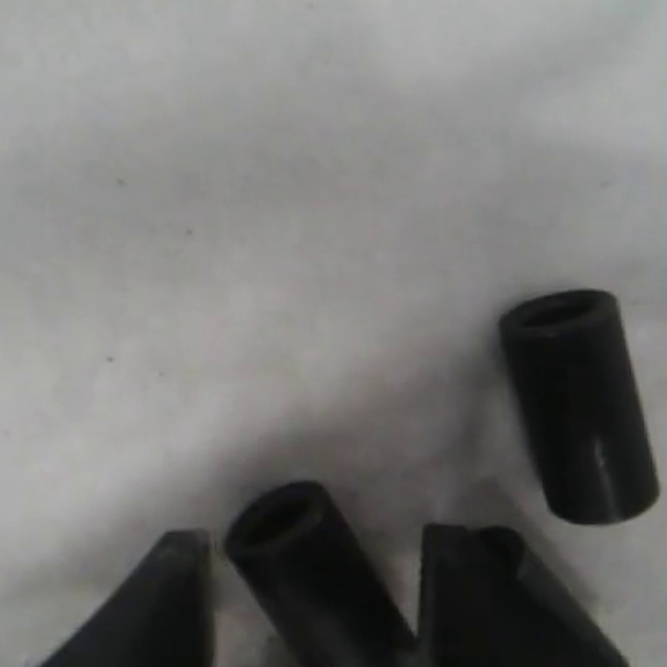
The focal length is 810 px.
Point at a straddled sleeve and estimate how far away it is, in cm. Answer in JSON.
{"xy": [320, 597], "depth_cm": 12.1}
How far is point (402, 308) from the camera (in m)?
0.132
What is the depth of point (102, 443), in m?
0.125
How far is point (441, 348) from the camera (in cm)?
13.5
